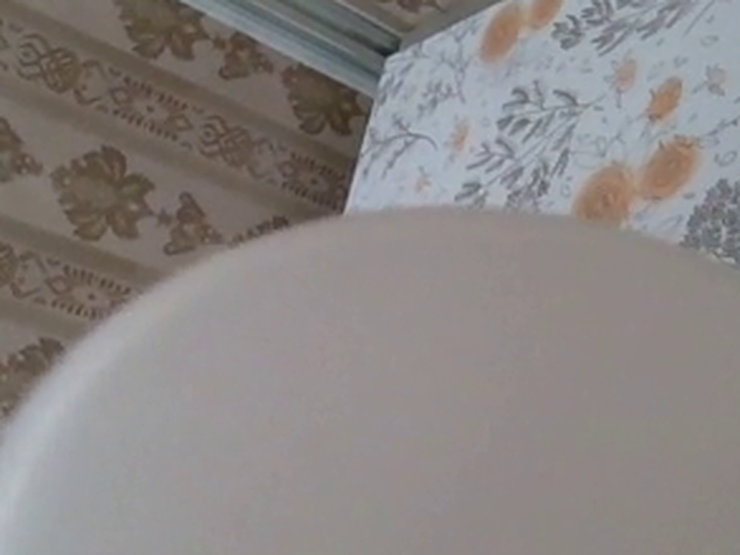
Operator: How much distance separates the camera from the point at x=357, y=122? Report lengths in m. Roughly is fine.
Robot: Its depth is about 0.81 metres.
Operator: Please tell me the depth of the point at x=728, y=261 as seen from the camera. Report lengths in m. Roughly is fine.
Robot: Roughly 0.40 metres from the viewpoint.
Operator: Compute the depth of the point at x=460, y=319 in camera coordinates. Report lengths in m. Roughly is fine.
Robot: It's 0.06 metres away.
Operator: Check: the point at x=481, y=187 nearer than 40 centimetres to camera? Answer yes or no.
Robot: No.
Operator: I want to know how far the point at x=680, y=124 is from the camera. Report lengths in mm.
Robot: It's 451 millimetres away.
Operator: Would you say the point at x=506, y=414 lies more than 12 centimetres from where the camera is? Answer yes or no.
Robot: No.
